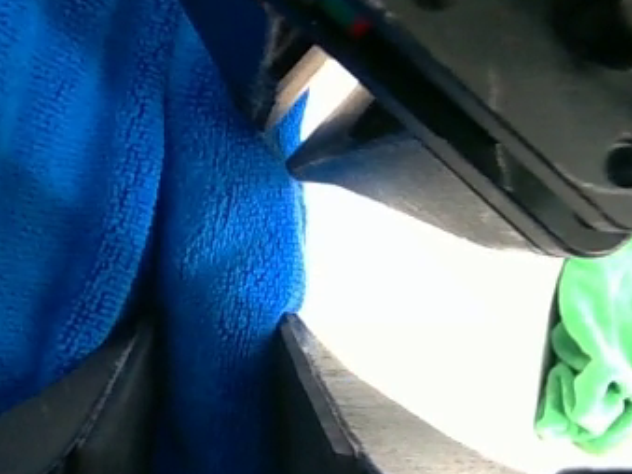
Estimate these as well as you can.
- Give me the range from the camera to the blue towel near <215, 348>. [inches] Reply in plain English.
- From the viewpoint of this photo, the blue towel near <215, 348> is 5.2 in away.
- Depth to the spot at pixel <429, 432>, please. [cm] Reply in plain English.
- In camera coordinates, the spot at pixel <429, 432> has a depth of 9.1 cm.
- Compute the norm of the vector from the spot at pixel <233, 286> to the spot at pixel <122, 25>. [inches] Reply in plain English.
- The real-world distance between the spot at pixel <233, 286> and the spot at pixel <122, 25> is approximately 2.0 in.
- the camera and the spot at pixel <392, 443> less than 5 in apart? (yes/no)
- Yes
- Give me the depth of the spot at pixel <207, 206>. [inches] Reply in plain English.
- The distance from the camera to the spot at pixel <207, 206> is 5.2 in.
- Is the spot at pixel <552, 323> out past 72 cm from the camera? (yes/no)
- No
